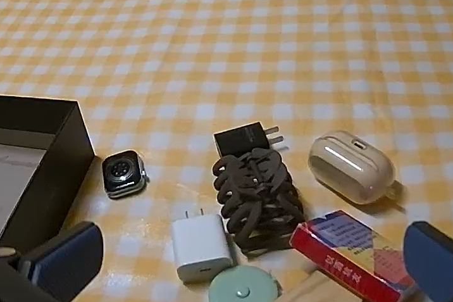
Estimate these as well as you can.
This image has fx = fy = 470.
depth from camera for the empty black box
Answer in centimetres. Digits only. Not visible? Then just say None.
39.7
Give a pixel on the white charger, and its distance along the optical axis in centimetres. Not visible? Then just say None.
200,249, 33.4 cm
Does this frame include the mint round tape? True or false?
true
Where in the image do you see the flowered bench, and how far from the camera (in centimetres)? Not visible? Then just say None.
None
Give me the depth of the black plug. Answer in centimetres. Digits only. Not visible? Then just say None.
42.1
